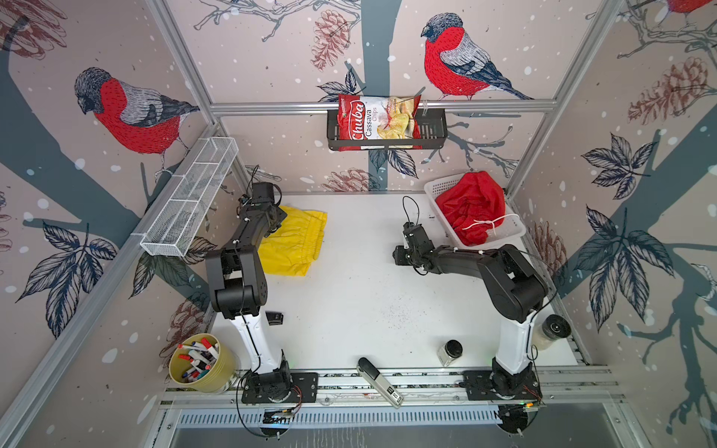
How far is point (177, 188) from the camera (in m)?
0.76
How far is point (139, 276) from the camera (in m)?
0.68
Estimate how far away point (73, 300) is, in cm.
52.7
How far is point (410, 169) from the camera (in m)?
1.22
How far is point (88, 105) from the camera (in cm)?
56.7
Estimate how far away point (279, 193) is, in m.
0.85
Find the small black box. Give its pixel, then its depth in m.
(276, 318), 0.843 m
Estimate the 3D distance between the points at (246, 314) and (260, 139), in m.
0.77
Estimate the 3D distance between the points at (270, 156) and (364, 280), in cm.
64.2
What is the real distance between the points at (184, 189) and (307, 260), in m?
0.44
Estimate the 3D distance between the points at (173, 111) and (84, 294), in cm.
54.6
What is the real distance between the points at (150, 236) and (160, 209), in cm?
7.9
